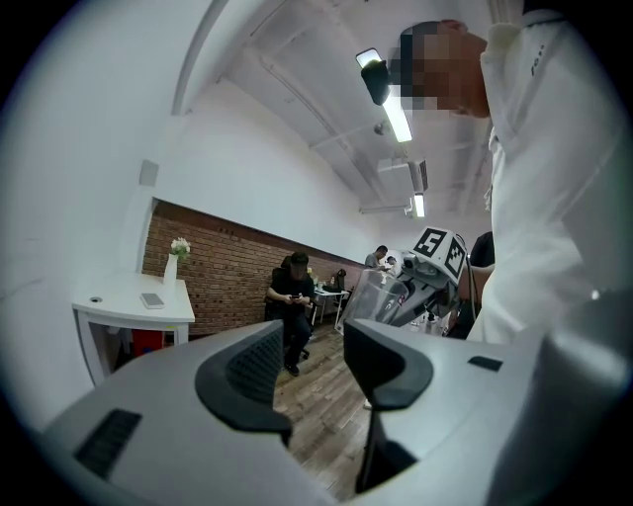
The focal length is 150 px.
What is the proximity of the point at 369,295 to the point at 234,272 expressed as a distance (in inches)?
68.55

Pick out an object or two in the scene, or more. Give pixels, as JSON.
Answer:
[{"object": "glass", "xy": [375, 294]}]

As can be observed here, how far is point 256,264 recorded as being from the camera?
1.79 metres

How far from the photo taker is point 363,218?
3663 mm

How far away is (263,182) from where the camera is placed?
1.60 m

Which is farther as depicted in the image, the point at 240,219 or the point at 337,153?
the point at 337,153

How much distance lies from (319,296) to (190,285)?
177.9 centimetres

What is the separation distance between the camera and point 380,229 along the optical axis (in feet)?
14.30

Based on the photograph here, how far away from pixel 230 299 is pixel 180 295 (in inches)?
35.43

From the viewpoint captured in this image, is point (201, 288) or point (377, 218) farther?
point (377, 218)

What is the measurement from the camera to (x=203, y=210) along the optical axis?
1.17 meters

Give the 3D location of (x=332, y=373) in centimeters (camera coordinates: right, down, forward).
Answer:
(17.2, 129.0, 131.4)

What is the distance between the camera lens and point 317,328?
2.48 meters

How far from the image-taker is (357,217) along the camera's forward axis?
3.41m

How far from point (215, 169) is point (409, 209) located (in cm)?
340.1

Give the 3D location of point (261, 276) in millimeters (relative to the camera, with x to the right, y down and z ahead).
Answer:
(-714, 327, 1863)

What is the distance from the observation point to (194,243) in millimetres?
1232

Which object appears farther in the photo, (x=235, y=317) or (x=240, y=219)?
(x=235, y=317)
